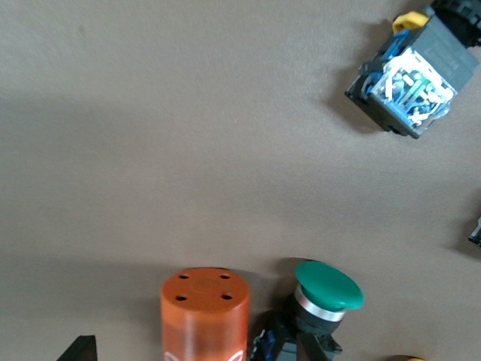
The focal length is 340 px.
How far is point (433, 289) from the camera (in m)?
0.21
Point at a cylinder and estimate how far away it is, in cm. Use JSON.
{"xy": [204, 346], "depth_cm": 16.3}
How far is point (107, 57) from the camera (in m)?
0.16
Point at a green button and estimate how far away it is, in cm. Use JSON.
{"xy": [326, 297], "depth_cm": 17.2}
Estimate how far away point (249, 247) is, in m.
0.19
